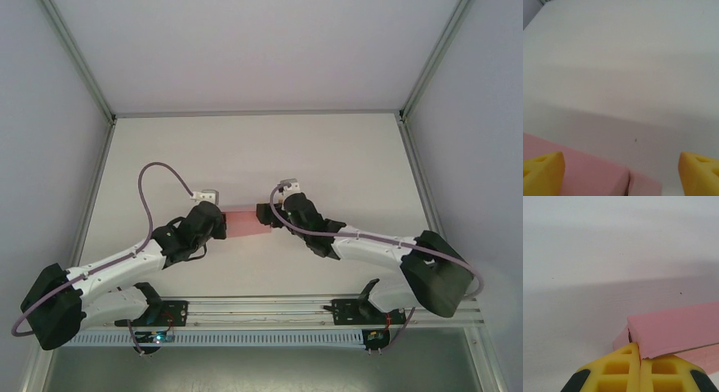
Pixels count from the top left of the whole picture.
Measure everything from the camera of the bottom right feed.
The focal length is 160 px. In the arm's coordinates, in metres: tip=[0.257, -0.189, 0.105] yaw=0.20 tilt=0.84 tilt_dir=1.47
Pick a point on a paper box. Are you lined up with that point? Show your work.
Paper box: pixel (703, 322)
Where the gripper would land if lowered vertically: (617, 351)
Offset right in the image ≈ 0.040 m
Offset up in the image ≈ 0.020 m
Image right, in the arm's axes = (cos(yaw), sin(yaw)) = (cos(0.20), sin(0.20)) = (0.980, 0.199)
Image up, in the arm's axes = (-sin(yaw), cos(yaw)) = (-0.199, 0.980)
Move = offset right × image right + offset up × image up = 0.040 × (0.980, 0.199) + 0.020 × (-0.199, 0.980) = (0.035, 0.028) m
Goal = tip + move = (0.257, -0.189) + (0.035, 0.028) = (0.292, -0.161) m
Length of the move = √(0.035² + 0.028²) = 0.045 m
Lined up (within 0.02 m)? 0.045 ≥ 0.02, so no
